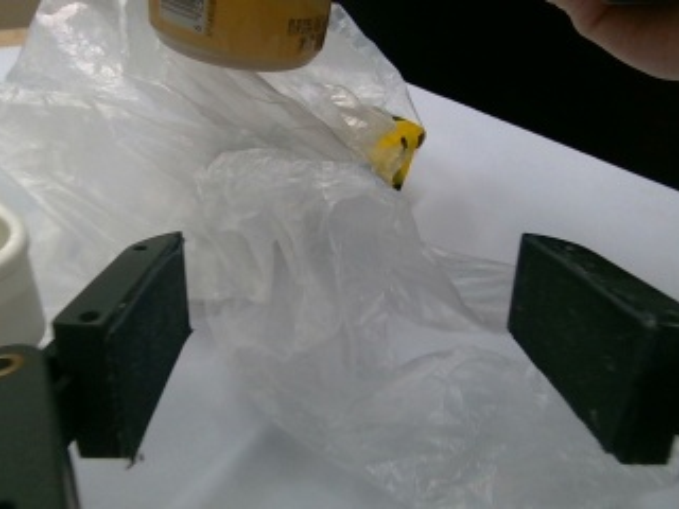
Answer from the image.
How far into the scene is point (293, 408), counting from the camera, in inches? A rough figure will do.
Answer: 6 inches
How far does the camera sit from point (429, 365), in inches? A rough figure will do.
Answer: 7 inches
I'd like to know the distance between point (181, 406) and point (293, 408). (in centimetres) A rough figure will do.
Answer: 4 centimetres
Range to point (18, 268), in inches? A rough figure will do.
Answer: 3 inches
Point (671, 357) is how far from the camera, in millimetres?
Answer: 71 millimetres
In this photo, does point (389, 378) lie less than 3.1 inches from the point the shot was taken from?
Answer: No
